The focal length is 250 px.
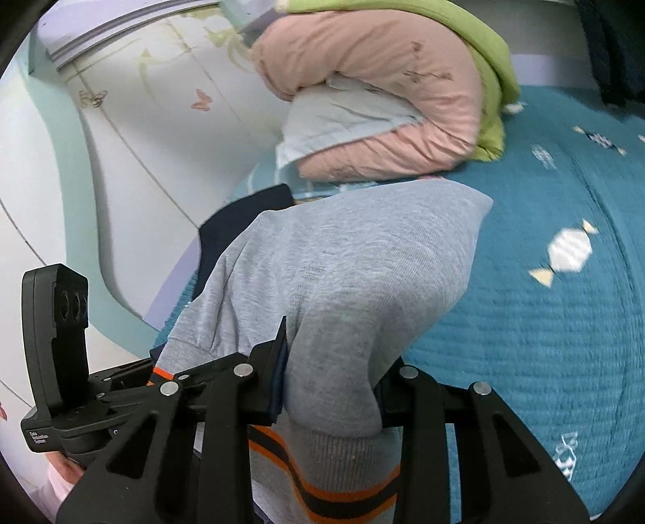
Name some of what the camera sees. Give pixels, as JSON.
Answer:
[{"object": "bed", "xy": [544, 342]}, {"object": "pale wall panel", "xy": [100, 141]}, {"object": "sweatshirt", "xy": [342, 274]}]

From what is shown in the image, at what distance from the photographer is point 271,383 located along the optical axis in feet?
0.244

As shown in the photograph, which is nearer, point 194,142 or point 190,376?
point 190,376

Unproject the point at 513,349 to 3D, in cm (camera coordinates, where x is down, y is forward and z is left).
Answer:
(10.0, 21.2, -22.0)

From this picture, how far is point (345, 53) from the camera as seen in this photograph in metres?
0.372

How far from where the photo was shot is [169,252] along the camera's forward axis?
0.635 meters

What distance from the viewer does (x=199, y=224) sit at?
0.718m

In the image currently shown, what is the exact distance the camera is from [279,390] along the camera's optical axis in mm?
79

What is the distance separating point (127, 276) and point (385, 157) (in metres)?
0.708

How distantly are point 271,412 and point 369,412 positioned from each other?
0.106 feet

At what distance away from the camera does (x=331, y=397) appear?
0.078m

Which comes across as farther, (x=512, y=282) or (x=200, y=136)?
(x=200, y=136)

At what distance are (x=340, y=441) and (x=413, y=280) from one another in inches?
2.72

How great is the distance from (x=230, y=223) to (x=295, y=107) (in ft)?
1.157

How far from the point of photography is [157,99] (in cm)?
52.9

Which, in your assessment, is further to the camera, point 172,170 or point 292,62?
point 172,170

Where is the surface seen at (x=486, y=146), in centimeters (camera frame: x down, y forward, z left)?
(-25.2, 41.1, -35.7)

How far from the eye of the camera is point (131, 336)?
50.2 centimetres
